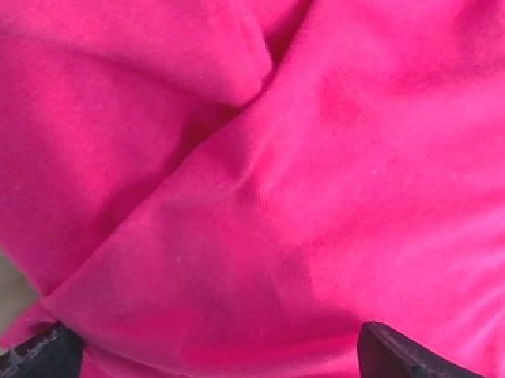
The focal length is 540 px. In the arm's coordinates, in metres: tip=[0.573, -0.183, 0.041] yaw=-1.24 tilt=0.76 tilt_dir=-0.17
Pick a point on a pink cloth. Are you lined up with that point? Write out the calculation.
Pink cloth: at (241, 146)
Where the gripper would land if lowered vertically: (223, 329)
Offset right in the picture ≈ 0.002 m
Offset up in the picture ≈ 0.050 m
Picture right, in the arm's axes = (cos(yaw), sin(yaw)) = (cos(-1.24), sin(-1.24)) = (0.325, -0.946)
Picture up, in the arm's axes = (-sin(yaw), cos(yaw)) = (0.946, 0.325)
Move = offset right * picture right + offset up * picture up = 0.002 * (0.325, -0.946) + 0.050 * (0.946, 0.325) = (0.048, 0.014) m
Target = tip + move = (0.573, -0.183) + (0.048, 0.014) = (0.621, -0.169) m
Length of the move = sqrt(0.048^2 + 0.014^2) = 0.050 m
Lined up (within 0.02 m)? 0.050 >= 0.02, so no
